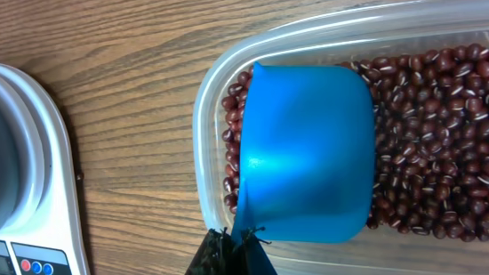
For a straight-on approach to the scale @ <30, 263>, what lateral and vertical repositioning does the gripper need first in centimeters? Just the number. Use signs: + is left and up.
(19.5, -14.3)
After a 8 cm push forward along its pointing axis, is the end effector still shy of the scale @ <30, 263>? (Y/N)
Y
